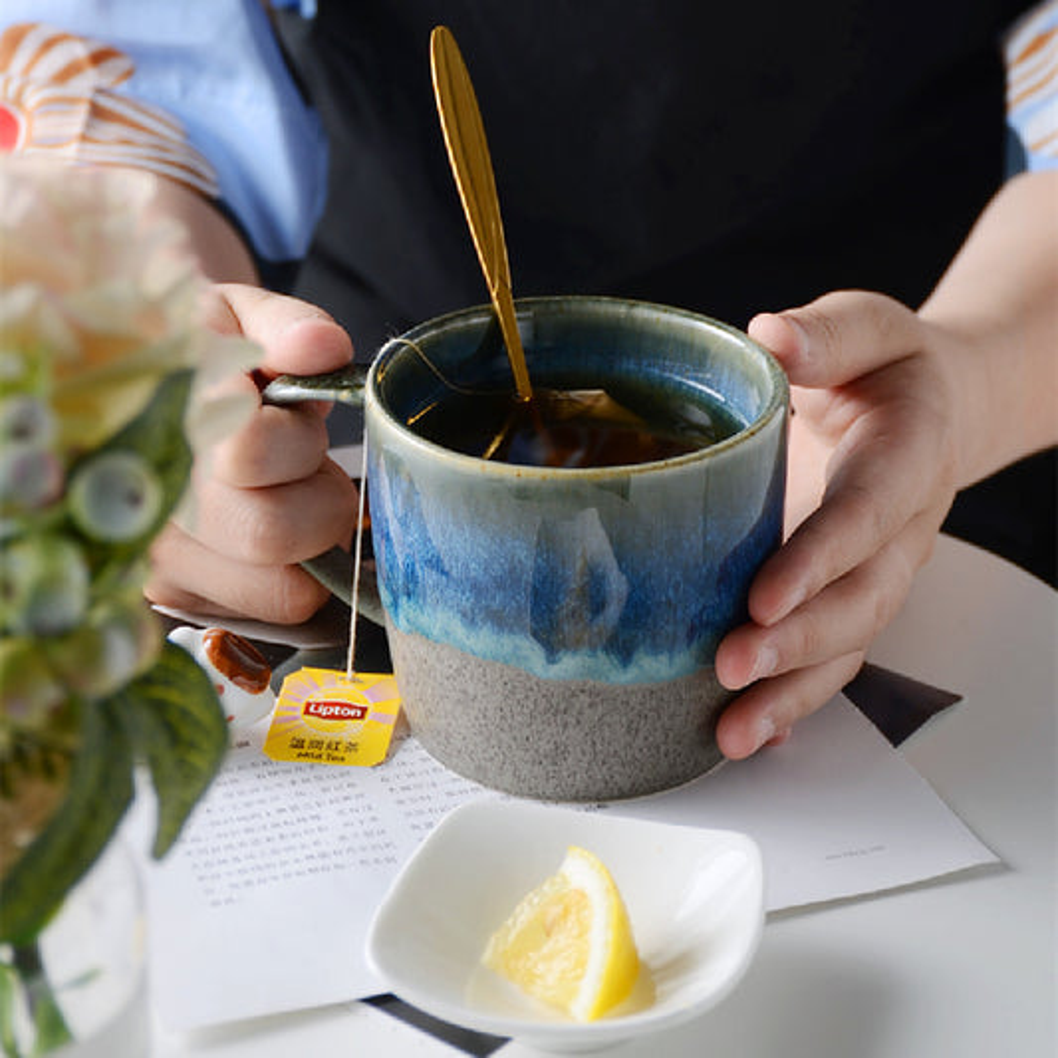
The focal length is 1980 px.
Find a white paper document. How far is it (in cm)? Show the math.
Location: (356, 834)
Edge pixels: (153, 906), (933, 793)
Apparent size = √((933 − 153)² + (906 − 793)²) = 788 px
Real size ≈ 17.8 cm
Depth = focal length × real size / apparent size = 1980 × 17.8 / 788 = 44.7 cm
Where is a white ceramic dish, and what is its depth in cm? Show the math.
Location: (519, 856)
Edge pixels: (372, 924), (761, 908)
Apparent size = √((761 − 372)² + (924 − 908)²) = 389 px
Real size ≈ 8.1 cm
Depth = focal length × real size / apparent size = 1980 × 8.1 / 389 = 41.2 cm
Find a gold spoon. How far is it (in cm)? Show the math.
Location: (475, 189)
Edge pixels: (439, 26), (527, 399)
Apparent size = √((527 − 439)² + (399 − 26)²) = 383 px
Real size ≈ 9.1 cm
Depth = focal length × real size / apparent size = 1980 × 9.1 / 383 = 47.0 cm
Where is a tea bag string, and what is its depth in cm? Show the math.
Location: (358, 564)
Edge pixels: (350, 677), (366, 431)
Apparent size = √((366 − 350)² + (677 − 431)²) = 247 px
Real size ≈ 6.2 cm
Depth = focal length × real size / apparent size = 1980 × 6.2 / 247 = 49.7 cm
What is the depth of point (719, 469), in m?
0.420
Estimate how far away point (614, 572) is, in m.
0.422
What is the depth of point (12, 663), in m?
0.304
